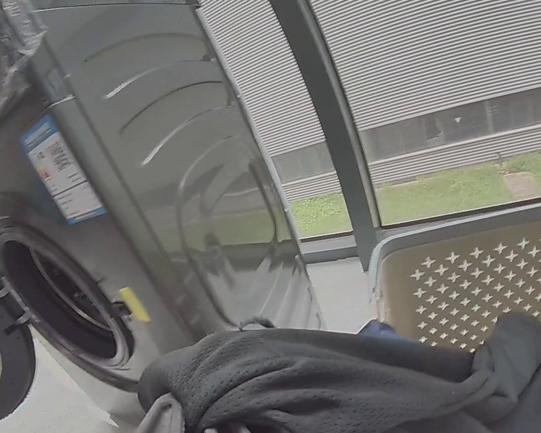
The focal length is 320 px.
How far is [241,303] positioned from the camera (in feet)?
1.507

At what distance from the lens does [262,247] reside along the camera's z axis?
0.545 metres

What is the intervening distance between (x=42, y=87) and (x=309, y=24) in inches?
26.11

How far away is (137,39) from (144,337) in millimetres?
394

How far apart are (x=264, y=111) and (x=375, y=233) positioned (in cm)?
48.6

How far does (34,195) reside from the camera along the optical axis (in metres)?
0.299

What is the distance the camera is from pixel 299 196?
1.108 metres

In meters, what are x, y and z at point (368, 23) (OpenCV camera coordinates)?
(0.279, -0.502, 0.788)

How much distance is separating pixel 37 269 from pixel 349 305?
0.814 meters

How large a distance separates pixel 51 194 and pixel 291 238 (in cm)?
48.1

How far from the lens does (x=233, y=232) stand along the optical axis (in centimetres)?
47.0

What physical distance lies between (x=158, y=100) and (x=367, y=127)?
28.58 inches

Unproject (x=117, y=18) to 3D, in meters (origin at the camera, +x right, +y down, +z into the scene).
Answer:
(-0.171, -0.244, 0.319)

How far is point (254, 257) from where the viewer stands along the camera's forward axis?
0.513 metres

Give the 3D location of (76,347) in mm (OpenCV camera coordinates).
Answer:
(-382, 271, 538)

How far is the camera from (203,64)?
48.3cm

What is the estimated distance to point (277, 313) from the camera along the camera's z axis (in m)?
0.565

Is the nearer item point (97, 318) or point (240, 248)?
point (240, 248)

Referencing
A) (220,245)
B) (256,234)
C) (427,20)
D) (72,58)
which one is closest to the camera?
(72,58)

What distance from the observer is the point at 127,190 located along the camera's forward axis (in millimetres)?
296

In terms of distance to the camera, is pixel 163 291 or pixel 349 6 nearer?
pixel 163 291

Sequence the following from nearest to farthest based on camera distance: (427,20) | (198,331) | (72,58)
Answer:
(72,58) < (198,331) < (427,20)
